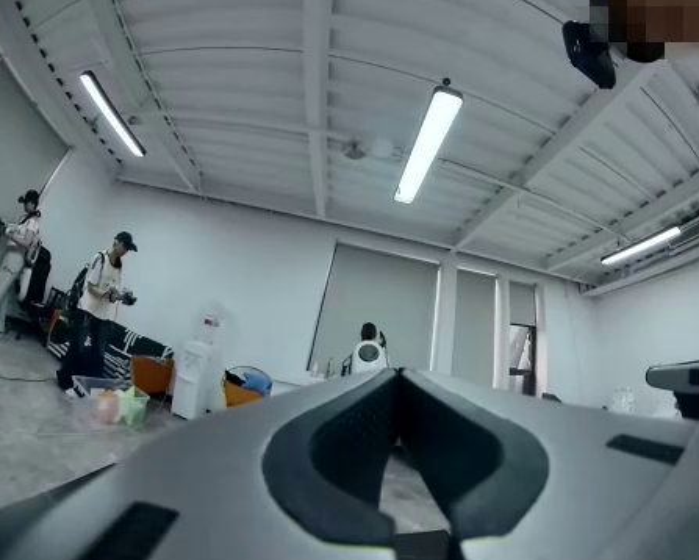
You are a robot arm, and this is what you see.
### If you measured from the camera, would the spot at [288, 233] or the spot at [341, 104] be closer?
spot at [341, 104]

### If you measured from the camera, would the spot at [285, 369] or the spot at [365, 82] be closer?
spot at [365, 82]

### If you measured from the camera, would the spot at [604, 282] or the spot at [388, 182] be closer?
spot at [388, 182]

